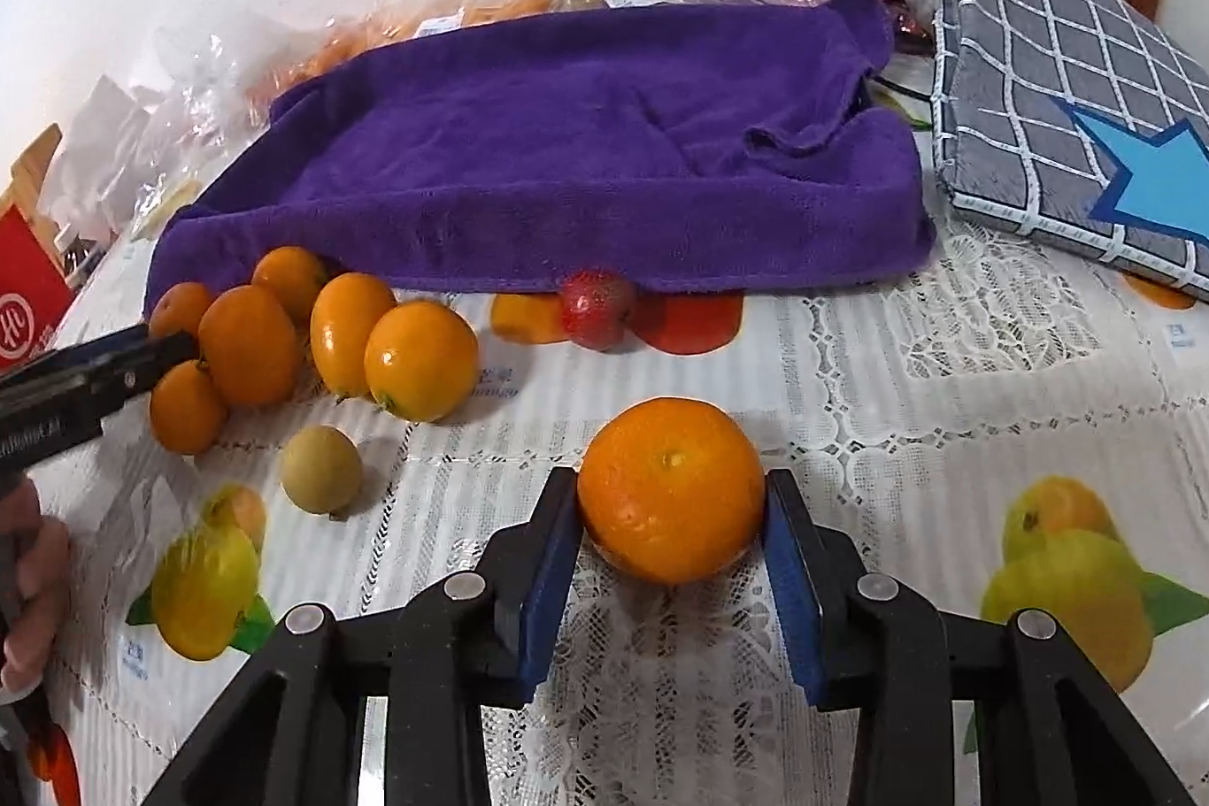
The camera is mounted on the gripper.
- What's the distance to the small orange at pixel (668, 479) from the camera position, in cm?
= 10.2
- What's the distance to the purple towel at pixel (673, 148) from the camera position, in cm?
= 20.2
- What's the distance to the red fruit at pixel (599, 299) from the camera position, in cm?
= 15.1
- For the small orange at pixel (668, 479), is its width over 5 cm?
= no
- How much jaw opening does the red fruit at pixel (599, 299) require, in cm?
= 2.0
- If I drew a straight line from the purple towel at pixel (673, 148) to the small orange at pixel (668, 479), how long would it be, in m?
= 0.143
